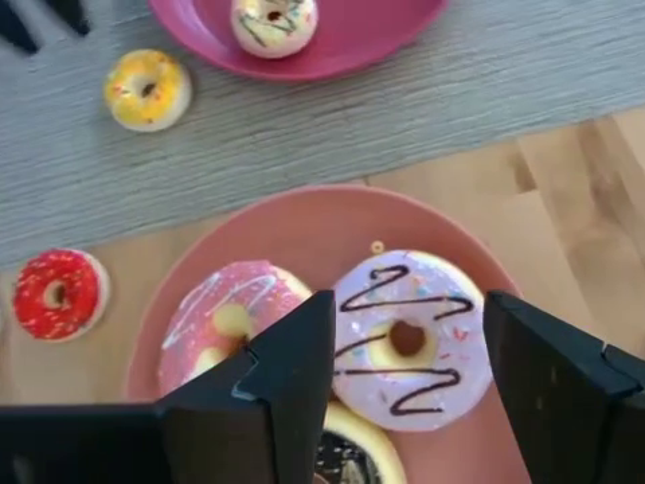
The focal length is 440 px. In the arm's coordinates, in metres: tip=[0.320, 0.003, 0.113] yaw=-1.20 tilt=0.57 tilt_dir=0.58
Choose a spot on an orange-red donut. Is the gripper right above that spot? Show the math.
Orange-red donut: at (61, 297)
Where the gripper would land: (426, 323)
Offset right in the image ≈ -0.197 m
Offset up in the image ≈ 0.013 m
Image right, in the arm's axes = (cos(yaw), sin(yaw)) = (cos(-1.20), sin(-1.20)) = (0.362, -0.932)
Image up, in the arm's axes = (-sin(yaw), cos(yaw)) = (0.932, 0.362)
Move = offset right * image right + offset up * image up = -0.197 * (0.362, -0.932) + 0.013 * (0.932, 0.362) = (-0.059, 0.188) m
Goal = tip + move = (0.320, 0.003) + (-0.059, 0.188) = (0.261, 0.191) m
Distance to move = sqrt((-0.059)^2 + 0.188^2) = 0.197 m
Lined up (within 0.02 m)? 0.197 >= 0.02, so no
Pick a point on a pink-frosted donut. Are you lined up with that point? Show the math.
Pink-frosted donut: at (249, 295)
Where the gripper would land: (426, 323)
Offset right in the image ≈ -0.079 m
Offset up in the image ≈ 0.012 m
Image right, in the arm's axes = (cos(yaw), sin(yaw)) = (cos(-1.20), sin(-1.20)) = (0.362, -0.932)
Image up, in the arm's axes = (-sin(yaw), cos(yaw)) = (0.932, 0.362)
Move = offset right * image right + offset up * image up = -0.079 * (0.362, -0.932) + 0.012 * (0.932, 0.362) = (-0.017, 0.078) m
Goal = tip + move = (0.320, 0.003) + (-0.017, 0.078) = (0.303, 0.081) m
Distance to move = sqrt((-0.017)^2 + 0.078^2) = 0.080 m
Lined up (within 0.02 m)? 0.080 >= 0.02, so no
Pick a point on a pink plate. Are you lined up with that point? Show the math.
Pink plate: at (312, 227)
Where the gripper would land: (426, 323)
Offset right in the image ≈ -0.058 m
Offset up in the image ≈ 0.049 m
Image right, in the arm's axes = (cos(yaw), sin(yaw)) = (cos(-1.20), sin(-1.20)) = (0.362, -0.932)
Image up, in the arm's axes = (-sin(yaw), cos(yaw)) = (0.932, 0.362)
Move = offset right * image right + offset up * image up = -0.058 * (0.362, -0.932) + 0.049 * (0.932, 0.362) = (0.025, 0.072) m
Goal = tip + move = (0.320, 0.003) + (0.025, 0.072) = (0.345, 0.075) m
Distance to move = sqrt(0.025^2 + 0.072^2) = 0.076 m
Lined up (within 0.02 m)? 0.076 >= 0.02, so no
